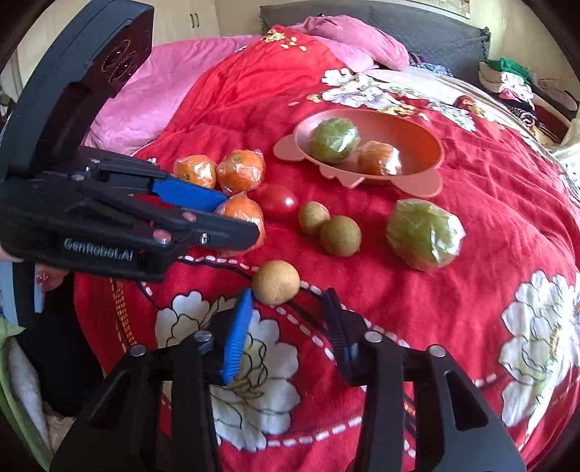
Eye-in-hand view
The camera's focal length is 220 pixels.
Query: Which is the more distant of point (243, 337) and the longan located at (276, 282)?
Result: the longan located at (276, 282)
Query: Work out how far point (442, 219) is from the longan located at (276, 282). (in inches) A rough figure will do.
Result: 4 in
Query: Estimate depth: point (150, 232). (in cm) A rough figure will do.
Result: 7 cm
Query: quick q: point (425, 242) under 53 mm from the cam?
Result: no
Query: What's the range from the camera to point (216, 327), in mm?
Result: 87 mm
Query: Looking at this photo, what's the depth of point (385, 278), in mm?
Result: 125 mm
